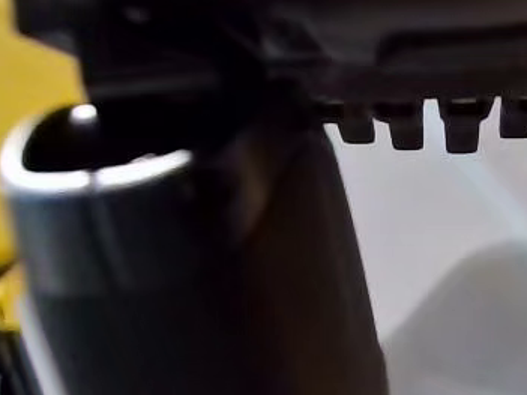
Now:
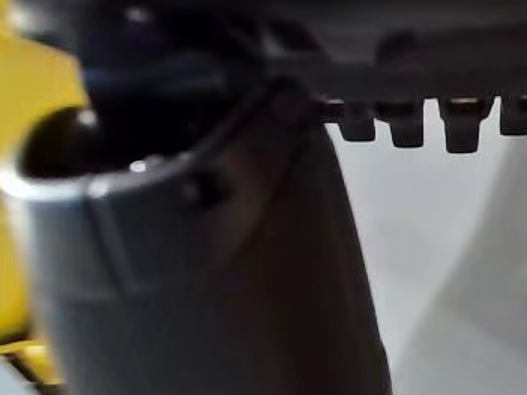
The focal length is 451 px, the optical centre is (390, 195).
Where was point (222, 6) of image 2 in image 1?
on the gripper
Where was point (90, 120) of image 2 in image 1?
on the gripper
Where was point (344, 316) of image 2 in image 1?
on the gripper
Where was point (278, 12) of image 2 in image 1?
on the gripper
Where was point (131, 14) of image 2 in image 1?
on the gripper
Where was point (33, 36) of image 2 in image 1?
on the gripper
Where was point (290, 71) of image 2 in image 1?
on the gripper
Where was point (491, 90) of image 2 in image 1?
on the gripper
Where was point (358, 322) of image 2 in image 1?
on the gripper
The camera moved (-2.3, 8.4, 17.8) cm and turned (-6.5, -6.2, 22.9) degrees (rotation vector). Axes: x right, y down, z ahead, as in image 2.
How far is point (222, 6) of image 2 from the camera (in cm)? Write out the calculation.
Match in image 1: it moves with the camera, so can't triangulate
Depth by eye ~ 5.3 cm
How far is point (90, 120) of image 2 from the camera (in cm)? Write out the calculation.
Match in image 1: it moves with the camera, so can't triangulate
Depth by eye ~ 6.1 cm
